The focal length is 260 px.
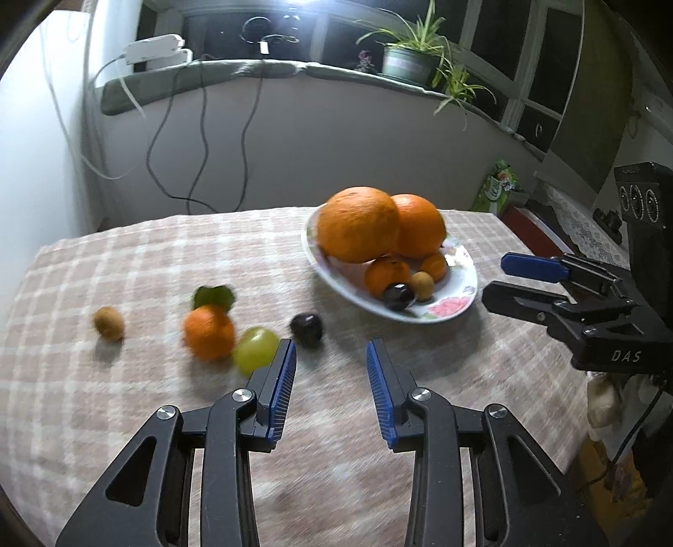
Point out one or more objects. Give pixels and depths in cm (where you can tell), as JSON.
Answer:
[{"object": "green grape", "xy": [255, 351], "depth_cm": 14.9}, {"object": "flowered plate", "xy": [446, 309], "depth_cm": 19.6}, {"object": "brown fruit", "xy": [108, 323]}, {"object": "potted plant", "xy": [410, 59]}, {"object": "dark fruit", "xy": [307, 330], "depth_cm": 17.6}, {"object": "leafed mandarin", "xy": [208, 333], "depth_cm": 14.3}]

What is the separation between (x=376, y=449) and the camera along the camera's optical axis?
0.447 feet

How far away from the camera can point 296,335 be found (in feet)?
0.586

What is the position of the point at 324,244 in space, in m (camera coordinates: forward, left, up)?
(0.211, 0.006, 0.029)

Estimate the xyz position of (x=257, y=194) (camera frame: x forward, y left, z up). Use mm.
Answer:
(575, 178, 204)

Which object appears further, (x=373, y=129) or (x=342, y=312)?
(x=373, y=129)

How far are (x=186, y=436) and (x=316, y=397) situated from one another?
0.108 meters

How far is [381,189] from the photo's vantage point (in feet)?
2.234

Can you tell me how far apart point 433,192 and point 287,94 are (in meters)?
0.543

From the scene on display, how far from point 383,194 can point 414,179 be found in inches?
22.49

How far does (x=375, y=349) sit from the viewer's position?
10.8 centimetres

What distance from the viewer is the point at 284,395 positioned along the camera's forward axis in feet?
0.285

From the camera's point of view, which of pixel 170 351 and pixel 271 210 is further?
pixel 271 210

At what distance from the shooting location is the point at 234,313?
0.194 m

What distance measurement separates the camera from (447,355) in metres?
0.198

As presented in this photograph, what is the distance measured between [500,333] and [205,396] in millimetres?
274

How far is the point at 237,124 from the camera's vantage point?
0.425 metres

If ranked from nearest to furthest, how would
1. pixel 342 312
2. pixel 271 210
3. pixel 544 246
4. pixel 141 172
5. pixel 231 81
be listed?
pixel 342 312, pixel 271 210, pixel 231 81, pixel 141 172, pixel 544 246
